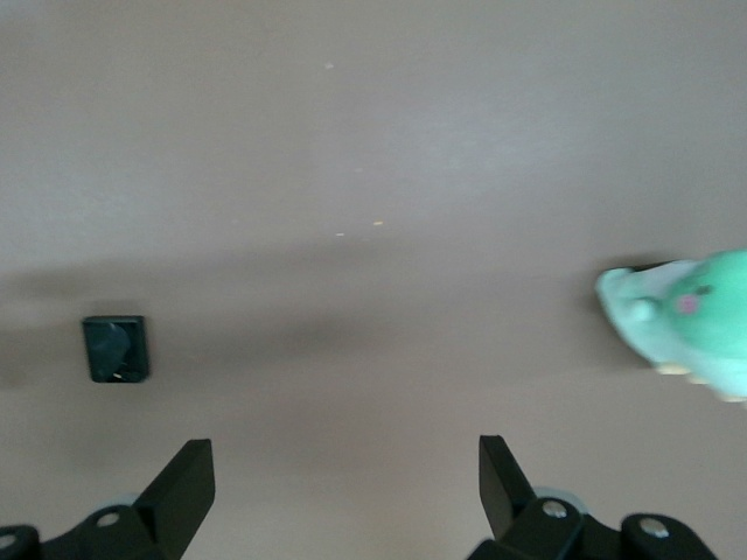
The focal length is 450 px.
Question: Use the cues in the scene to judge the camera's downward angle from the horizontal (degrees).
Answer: 78

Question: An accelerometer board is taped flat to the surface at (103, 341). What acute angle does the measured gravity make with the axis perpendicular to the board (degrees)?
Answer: 5

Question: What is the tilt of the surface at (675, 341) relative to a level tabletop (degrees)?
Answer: 90

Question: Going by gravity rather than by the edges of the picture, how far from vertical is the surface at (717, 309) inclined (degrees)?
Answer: 44

